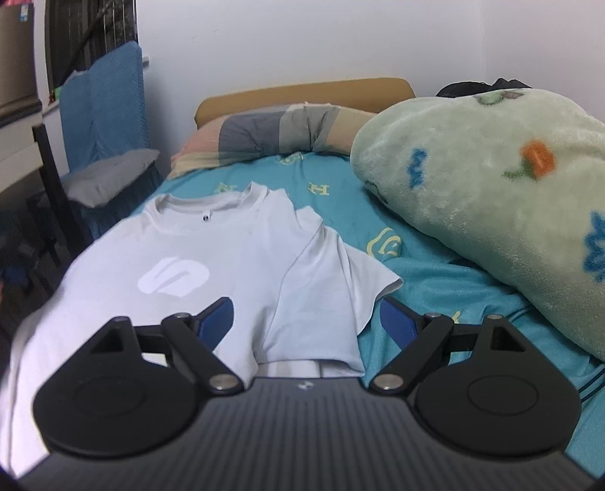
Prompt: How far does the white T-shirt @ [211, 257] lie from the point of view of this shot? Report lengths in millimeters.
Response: Approx. 363 millimeters

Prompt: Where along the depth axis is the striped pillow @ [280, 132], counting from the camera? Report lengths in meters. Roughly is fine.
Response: Approx. 0.70 meters

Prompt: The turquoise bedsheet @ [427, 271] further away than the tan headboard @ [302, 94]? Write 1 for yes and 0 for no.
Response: 0

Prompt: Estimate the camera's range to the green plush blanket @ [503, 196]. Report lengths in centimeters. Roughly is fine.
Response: Approx. 23 centimeters

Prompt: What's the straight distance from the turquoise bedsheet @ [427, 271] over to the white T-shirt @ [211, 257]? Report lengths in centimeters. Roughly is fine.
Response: Approx. 28 centimeters

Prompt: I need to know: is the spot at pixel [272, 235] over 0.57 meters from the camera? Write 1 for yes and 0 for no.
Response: 0

